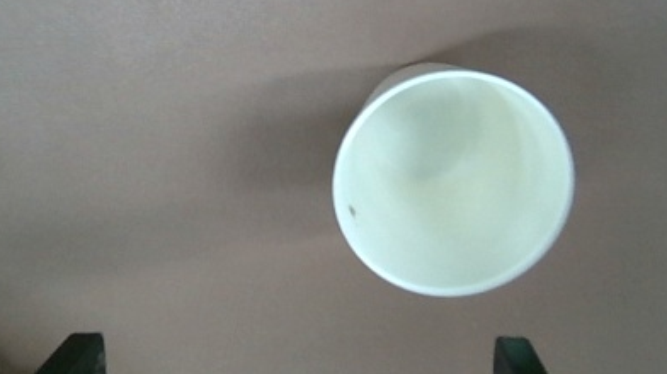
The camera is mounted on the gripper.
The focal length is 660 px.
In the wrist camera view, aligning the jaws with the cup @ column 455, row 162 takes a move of 62 mm to the right and 33 mm up.
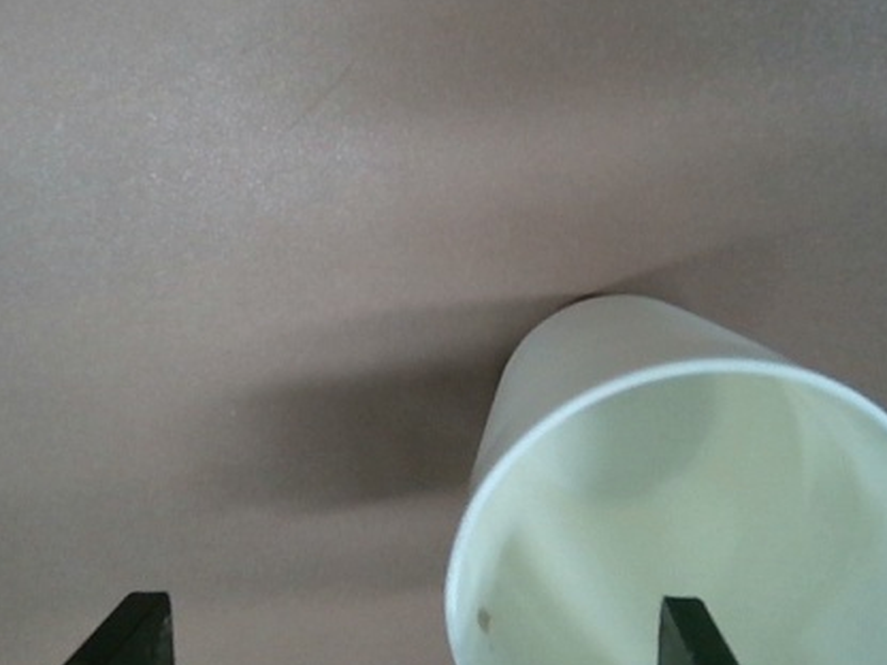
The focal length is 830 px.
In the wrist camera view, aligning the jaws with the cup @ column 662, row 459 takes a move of 59 mm to the right and 25 mm up.
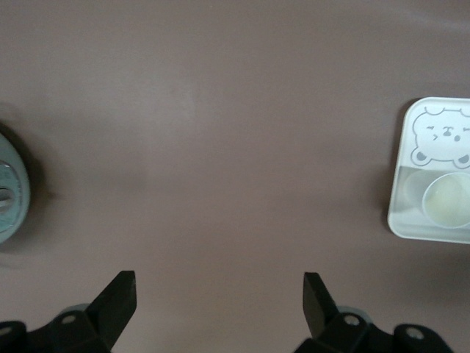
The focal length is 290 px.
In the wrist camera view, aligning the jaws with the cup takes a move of 330 mm to the right and 14 mm up.
